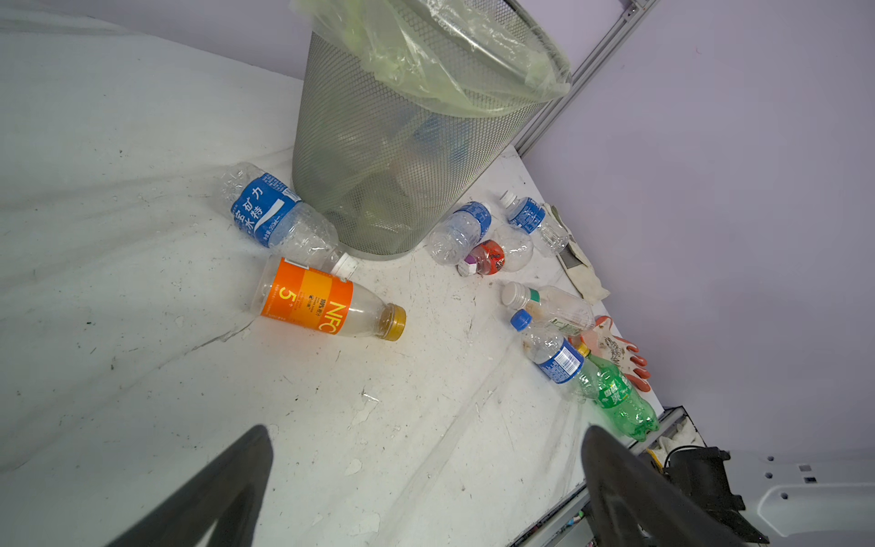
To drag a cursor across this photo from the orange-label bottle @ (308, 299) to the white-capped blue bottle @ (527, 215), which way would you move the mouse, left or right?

right

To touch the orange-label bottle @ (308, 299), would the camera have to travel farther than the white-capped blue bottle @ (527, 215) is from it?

no

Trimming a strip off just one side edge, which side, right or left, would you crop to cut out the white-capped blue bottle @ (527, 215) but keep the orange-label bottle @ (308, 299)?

right

